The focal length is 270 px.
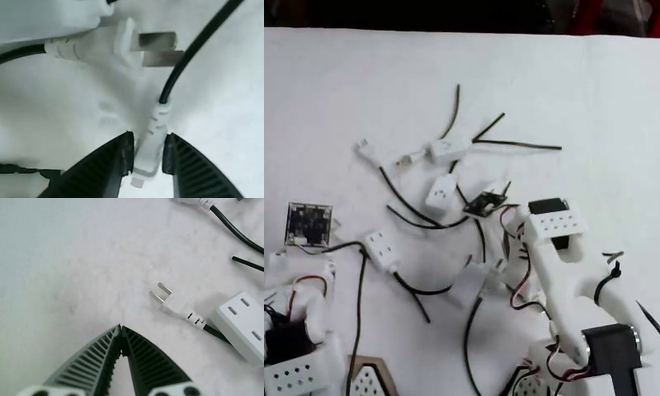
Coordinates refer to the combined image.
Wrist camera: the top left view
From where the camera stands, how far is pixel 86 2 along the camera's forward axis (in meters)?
0.081

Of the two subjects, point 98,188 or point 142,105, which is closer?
point 98,188

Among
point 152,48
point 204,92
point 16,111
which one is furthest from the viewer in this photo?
point 16,111

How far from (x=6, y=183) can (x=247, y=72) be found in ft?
0.493

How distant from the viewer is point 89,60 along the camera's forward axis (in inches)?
3.87

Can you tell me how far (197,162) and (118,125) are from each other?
44 mm

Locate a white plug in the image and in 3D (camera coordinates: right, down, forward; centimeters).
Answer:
(150, 145), at (0.8, 2.1, 12.2)

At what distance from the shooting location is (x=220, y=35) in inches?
3.84

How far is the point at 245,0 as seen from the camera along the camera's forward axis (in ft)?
0.293

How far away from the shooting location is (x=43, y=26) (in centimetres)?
8.0

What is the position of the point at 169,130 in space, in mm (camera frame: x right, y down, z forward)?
(18, 15, 128)

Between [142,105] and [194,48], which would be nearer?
[194,48]

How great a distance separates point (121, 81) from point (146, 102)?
0.015m

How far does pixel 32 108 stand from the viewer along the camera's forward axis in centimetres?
13.7

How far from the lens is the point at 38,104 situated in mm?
135

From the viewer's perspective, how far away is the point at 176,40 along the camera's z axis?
84 mm

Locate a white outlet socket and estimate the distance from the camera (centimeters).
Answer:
[27,1], 7.5 centimeters

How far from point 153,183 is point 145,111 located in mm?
52

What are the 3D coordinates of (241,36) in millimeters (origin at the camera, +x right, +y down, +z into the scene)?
(39, -22, 96)
